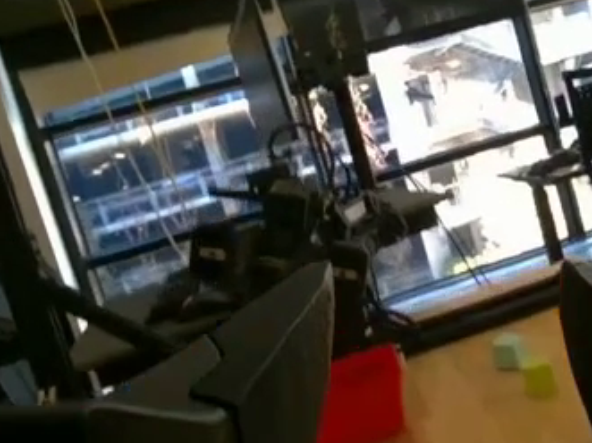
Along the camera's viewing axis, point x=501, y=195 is 3.49 m out.
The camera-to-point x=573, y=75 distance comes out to 2.38 m.
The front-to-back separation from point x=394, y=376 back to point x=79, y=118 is 2.96 m.
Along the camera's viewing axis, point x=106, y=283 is 3.69 m out.
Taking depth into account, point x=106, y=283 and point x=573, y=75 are 2.84 m apart.
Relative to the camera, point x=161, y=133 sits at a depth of 3.56 m.
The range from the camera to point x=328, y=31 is 3.52 m.
